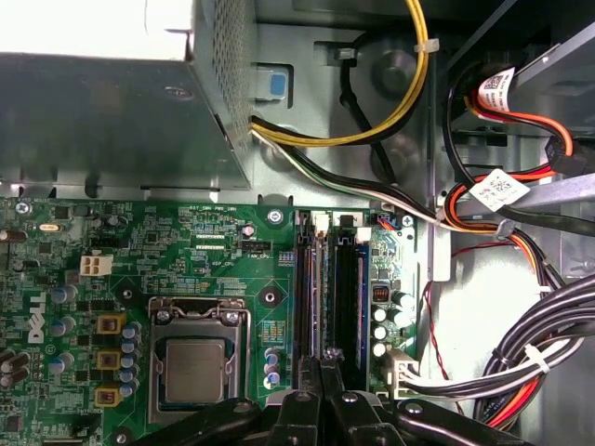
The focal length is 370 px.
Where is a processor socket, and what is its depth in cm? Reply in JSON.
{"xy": [196, 367], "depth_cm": 18.9}
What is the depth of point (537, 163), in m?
0.21
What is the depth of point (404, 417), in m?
0.09
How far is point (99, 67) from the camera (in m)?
0.06
